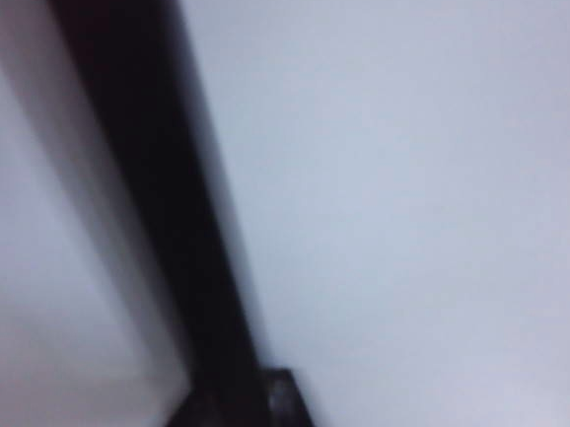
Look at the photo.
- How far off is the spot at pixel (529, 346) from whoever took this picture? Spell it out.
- Ten centimetres.
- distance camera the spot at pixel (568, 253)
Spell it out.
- Nine centimetres.
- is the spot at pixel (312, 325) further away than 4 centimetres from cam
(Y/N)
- Y.
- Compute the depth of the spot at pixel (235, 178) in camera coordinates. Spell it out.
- Eight centimetres.
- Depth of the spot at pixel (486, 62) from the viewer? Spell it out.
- Seven centimetres.
